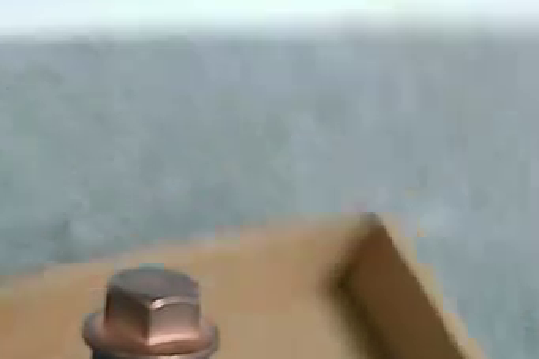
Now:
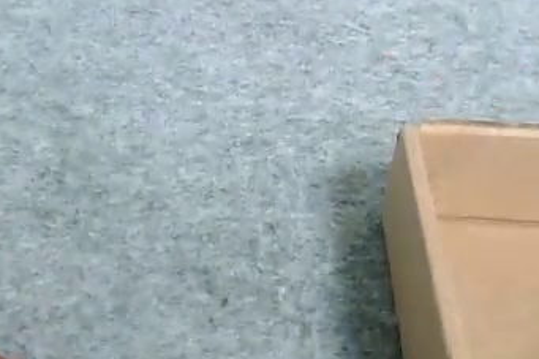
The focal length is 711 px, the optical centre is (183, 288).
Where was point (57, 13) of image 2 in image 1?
out of view
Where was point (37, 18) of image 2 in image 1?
out of view
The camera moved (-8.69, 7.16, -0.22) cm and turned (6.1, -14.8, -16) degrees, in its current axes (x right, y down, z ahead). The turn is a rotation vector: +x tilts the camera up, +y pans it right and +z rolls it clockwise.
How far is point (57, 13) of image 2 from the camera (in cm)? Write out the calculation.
Match in image 1: out of view, so can't triangulate
Depth ≈ 35.9 cm
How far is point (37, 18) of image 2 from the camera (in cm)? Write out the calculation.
Match in image 1: out of view, so can't triangulate
Depth ≈ 35.6 cm
